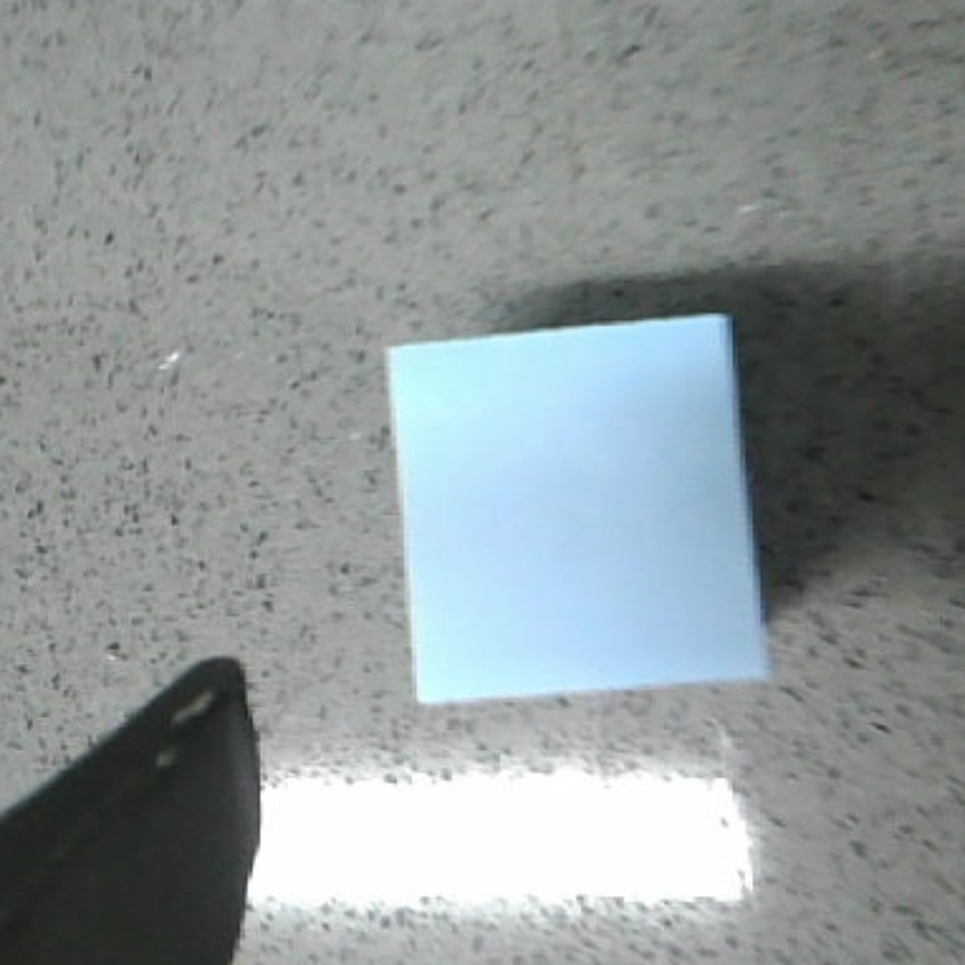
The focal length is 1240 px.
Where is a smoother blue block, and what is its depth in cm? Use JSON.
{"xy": [569, 458], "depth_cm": 21.3}
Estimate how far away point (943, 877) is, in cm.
25.7
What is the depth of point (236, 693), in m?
0.105
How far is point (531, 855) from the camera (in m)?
0.267
